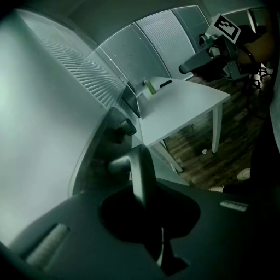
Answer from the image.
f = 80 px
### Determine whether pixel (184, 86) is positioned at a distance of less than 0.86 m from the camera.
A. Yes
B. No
A. Yes

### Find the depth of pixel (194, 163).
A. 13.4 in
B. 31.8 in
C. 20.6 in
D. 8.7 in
B. 31.8 in

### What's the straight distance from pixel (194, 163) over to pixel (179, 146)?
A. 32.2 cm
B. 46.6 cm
A. 32.2 cm

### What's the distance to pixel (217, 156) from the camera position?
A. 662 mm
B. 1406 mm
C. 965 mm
A. 662 mm

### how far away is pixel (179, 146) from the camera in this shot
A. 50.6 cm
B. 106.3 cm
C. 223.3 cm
B. 106.3 cm

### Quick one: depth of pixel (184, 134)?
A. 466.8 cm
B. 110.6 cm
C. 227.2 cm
B. 110.6 cm

